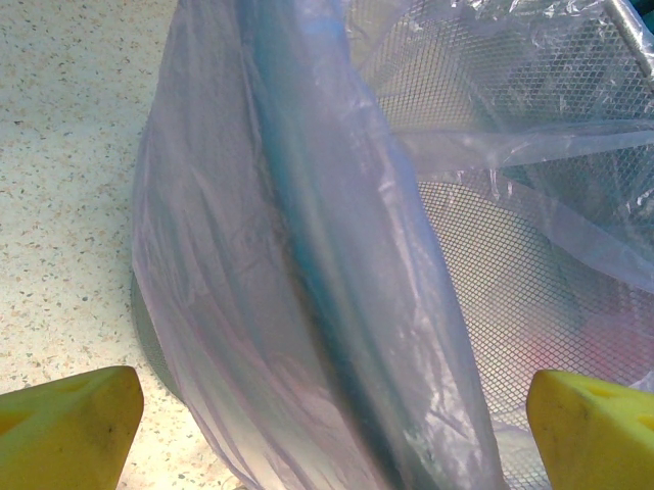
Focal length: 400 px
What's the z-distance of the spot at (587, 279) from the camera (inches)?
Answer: Looks like 9.2 inches.
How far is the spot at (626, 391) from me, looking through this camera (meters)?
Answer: Looks like 0.076 meters.
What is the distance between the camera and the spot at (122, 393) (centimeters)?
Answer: About 8.6 centimeters from the camera.
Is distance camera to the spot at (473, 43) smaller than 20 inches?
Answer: Yes
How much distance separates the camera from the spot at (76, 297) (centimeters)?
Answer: It's roughly 27.4 centimeters from the lens.
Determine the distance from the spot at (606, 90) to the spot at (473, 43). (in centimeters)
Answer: About 7.5 centimeters apart.
